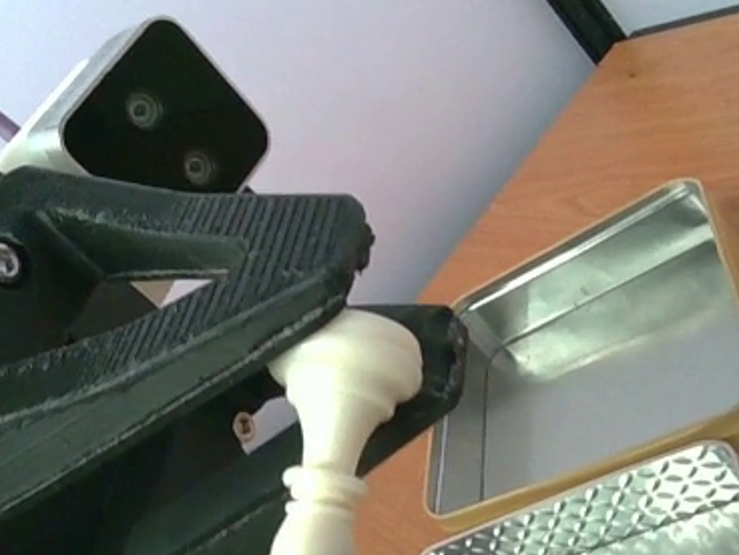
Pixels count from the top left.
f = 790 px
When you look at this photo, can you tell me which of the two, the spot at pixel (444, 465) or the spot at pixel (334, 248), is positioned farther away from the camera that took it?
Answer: The spot at pixel (444, 465)
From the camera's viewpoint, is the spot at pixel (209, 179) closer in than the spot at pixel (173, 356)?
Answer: Nope
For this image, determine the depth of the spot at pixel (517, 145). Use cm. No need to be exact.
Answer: 81 centimeters
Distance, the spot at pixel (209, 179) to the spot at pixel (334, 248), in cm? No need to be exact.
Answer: 10 centimeters
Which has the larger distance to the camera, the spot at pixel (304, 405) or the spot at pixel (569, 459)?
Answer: The spot at pixel (569, 459)
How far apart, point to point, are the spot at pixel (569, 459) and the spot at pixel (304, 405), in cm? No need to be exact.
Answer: 39 centimeters
